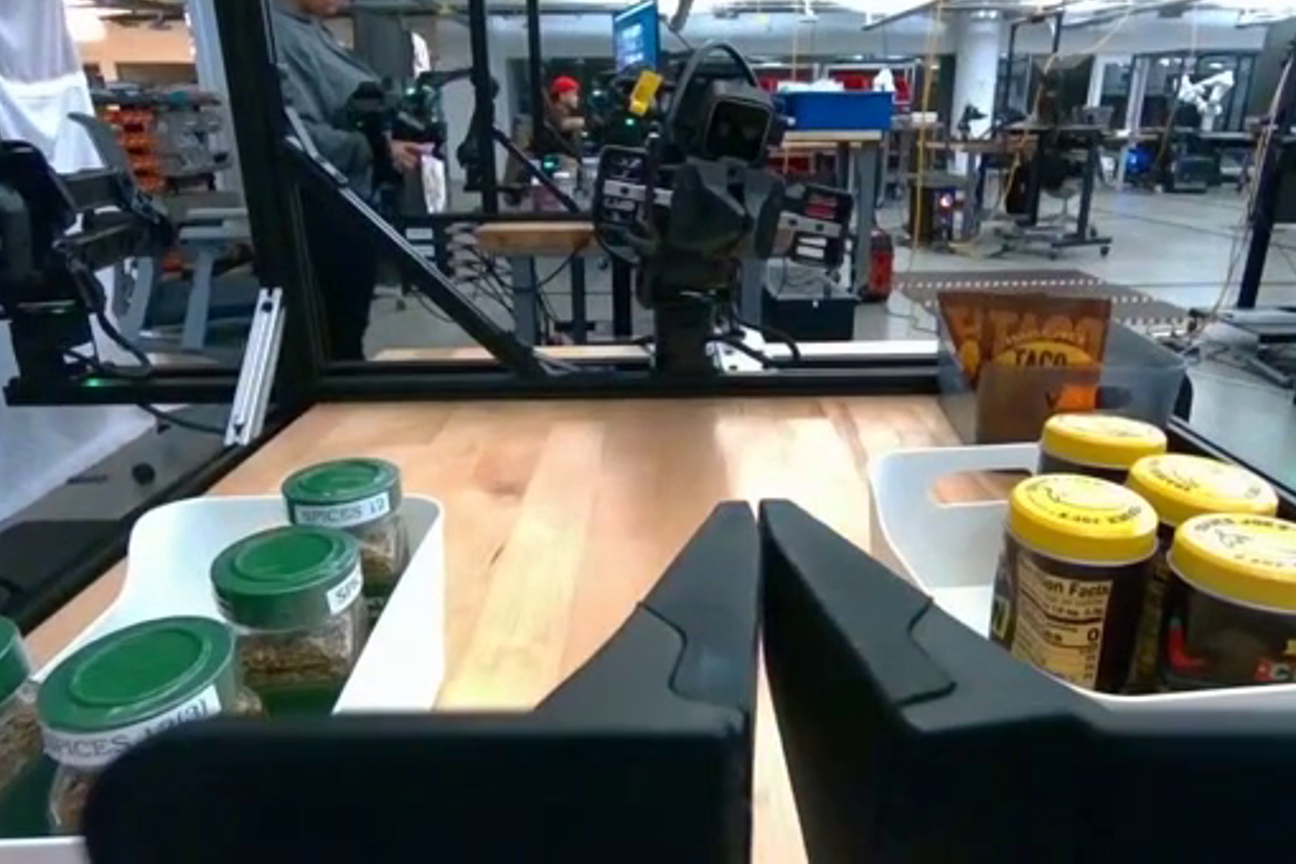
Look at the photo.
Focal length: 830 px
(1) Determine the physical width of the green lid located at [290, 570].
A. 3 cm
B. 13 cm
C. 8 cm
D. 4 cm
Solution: D
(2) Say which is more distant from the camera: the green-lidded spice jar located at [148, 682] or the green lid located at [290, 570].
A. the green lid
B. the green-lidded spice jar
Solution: A
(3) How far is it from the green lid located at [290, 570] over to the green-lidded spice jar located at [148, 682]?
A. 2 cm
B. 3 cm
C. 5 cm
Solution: C
